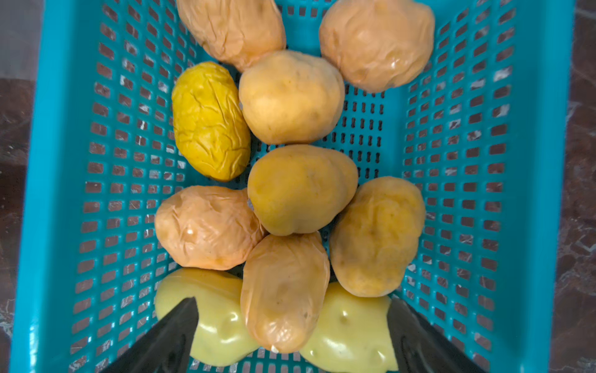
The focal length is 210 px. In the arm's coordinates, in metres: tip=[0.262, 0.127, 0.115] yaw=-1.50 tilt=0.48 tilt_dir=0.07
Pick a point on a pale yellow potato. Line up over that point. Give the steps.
Pale yellow potato: at (222, 342)
Going straight down, the gripper lands at: (292, 275)
Offset right in the picture ≈ -0.049 m
Offset up in the picture ≈ -0.052 m
Picture right, in the arm's axes = (cos(yaw), sin(yaw)) = (cos(-1.50), sin(-1.50)) = (0.071, -0.997)
Picture up, in the arm's axes = (-sin(yaw), cos(yaw)) = (0.997, 0.071)
Move = offset right * picture right + offset up * picture up = -0.049 * (0.071, -0.997) + (-0.052) * (0.997, 0.071) = (-0.055, 0.045) m
New position = tip + move = (0.262, 0.127) + (-0.055, 0.045) = (0.207, 0.172) m
Distance to move = sqrt((-0.055)^2 + 0.045^2) = 0.071 m
Lined up before moving (within 0.02 m)? 0.071 >= 0.02, so no
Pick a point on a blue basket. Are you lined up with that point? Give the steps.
Blue basket: at (466, 131)
Going straight down, the gripper lands at: (292, 275)
Offset right in the picture ≈ 0.118 m
Offset up in the picture ≈ 0.089 m
Picture right, in the arm's axes = (cos(yaw), sin(yaw)) = (cos(-1.50), sin(-1.50)) = (0.071, -0.997)
Picture up, in the arm's axes = (-sin(yaw), cos(yaw)) = (0.997, 0.071)
Move = offset right * picture right + offset up * picture up = 0.118 * (0.071, -0.997) + 0.089 * (0.997, 0.071) = (0.097, -0.111) m
New position = tip + move = (0.262, 0.127) + (0.097, -0.111) = (0.359, 0.016) m
Distance to move = sqrt(0.097^2 + (-0.111)^2) = 0.147 m
Lined up (within 0.02 m)? 0.147 >= 0.02, so no
